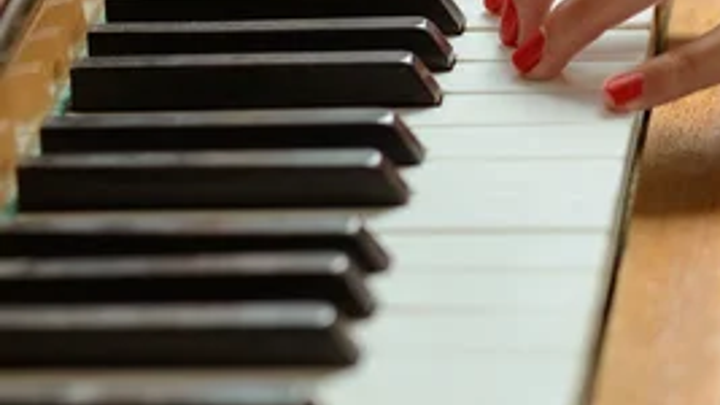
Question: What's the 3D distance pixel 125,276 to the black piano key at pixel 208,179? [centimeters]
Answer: ~4.1 cm

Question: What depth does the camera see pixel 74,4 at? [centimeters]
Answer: ~91.8 cm

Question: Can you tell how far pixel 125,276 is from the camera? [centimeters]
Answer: ~82.8 cm

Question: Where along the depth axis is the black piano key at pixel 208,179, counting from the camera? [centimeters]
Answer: ~85.9 cm

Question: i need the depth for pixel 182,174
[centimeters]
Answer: ~86.1 cm

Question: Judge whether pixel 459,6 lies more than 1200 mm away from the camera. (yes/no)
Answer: no

